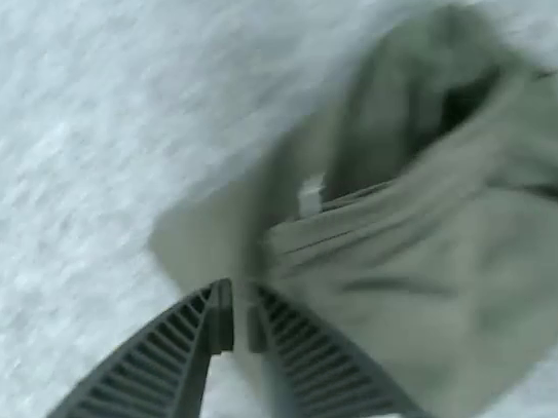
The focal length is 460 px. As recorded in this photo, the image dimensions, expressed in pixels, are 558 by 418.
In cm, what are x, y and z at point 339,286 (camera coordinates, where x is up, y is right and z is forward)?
(-2.9, 2.3, 17.8)

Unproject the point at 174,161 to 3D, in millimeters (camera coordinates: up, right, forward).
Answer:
(22, -48, 210)

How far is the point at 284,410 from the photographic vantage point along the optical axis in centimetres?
8.7

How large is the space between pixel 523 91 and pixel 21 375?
9.65 inches

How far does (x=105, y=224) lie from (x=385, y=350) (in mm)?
133

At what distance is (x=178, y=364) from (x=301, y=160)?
0.371ft

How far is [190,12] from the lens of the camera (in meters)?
0.211

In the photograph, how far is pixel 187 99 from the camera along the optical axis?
21.0 centimetres

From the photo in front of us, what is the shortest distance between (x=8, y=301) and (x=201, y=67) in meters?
0.140

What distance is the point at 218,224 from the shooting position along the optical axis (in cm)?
20.1

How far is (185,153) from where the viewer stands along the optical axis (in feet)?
0.689

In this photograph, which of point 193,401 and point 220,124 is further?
point 220,124

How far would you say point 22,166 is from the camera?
210 mm

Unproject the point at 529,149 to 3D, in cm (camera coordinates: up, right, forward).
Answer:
(2.2, 9.5, 18.1)

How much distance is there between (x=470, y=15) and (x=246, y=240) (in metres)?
0.131

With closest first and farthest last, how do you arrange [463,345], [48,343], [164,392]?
[164,392] → [463,345] → [48,343]

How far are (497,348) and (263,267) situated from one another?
95 mm

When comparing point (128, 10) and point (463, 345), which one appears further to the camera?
point (128, 10)

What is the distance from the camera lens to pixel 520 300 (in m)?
0.182

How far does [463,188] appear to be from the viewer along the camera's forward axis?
17.5 centimetres

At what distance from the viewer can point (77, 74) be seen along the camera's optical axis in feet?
0.689

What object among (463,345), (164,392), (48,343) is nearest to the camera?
(164,392)

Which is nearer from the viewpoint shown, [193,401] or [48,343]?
[193,401]
